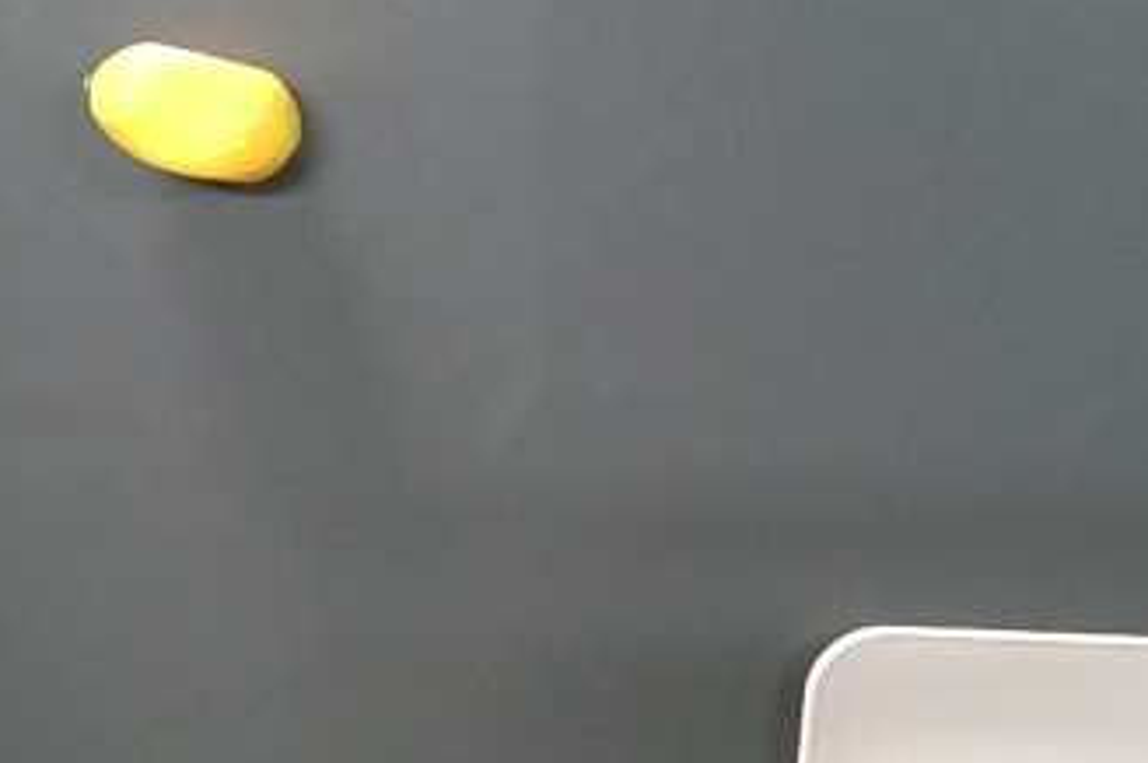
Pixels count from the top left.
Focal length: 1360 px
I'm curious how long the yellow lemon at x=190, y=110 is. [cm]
8.8
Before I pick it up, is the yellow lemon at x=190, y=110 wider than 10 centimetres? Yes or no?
No
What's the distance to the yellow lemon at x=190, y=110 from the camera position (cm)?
53.7
